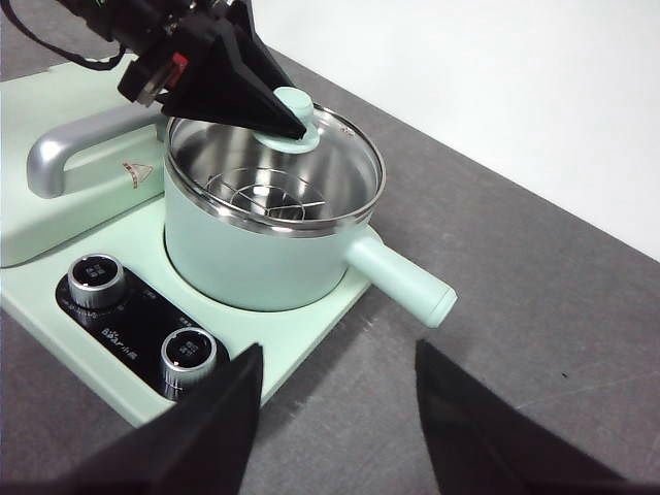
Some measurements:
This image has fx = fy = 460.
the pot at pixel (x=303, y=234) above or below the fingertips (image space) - above
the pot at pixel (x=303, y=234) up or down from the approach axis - down
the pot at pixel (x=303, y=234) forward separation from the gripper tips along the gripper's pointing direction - 6.7 inches
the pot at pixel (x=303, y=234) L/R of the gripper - left
